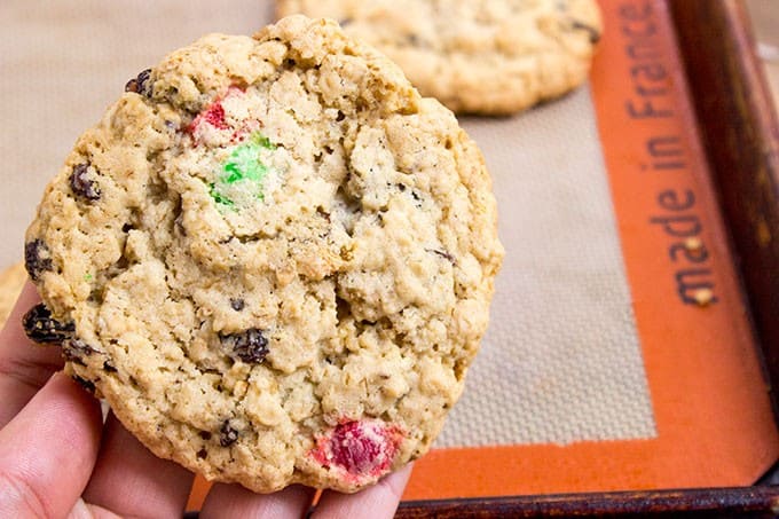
range the raisin at (45, 327) to the oatmeal cookie at (269, 260) - 44 millimeters
the oatmeal cookie at (269, 260) camera depth - 249 millimeters
depth reading for the raisin at (45, 327) - 247 millimeters
measured distance the point at (346, 306) to the point at (321, 332) - 8 millimeters
estimated depth of the point at (321, 332) - 252 millimeters
depth reading for the point at (346, 306) - 257 millimeters
